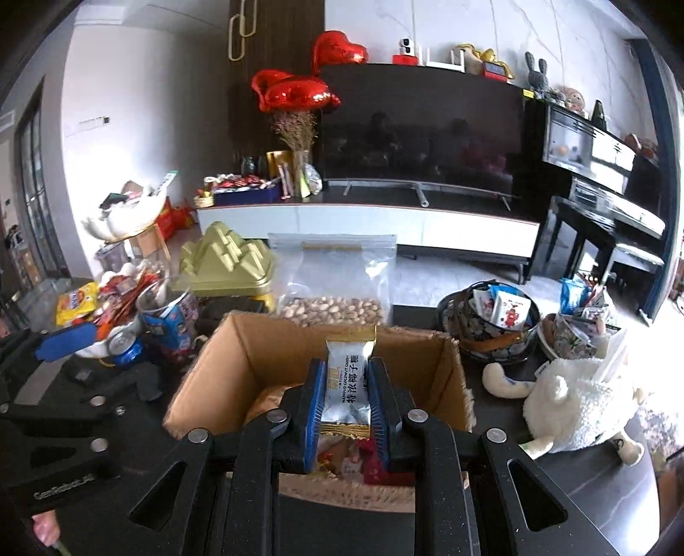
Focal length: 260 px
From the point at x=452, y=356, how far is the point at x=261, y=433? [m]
around 0.198 m
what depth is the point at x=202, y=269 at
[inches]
around 15.9 in
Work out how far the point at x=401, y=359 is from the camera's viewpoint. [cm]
around 26.4 cm
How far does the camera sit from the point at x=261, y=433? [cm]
around 6.6 cm
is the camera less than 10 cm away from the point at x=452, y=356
no
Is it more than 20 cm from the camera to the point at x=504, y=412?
yes
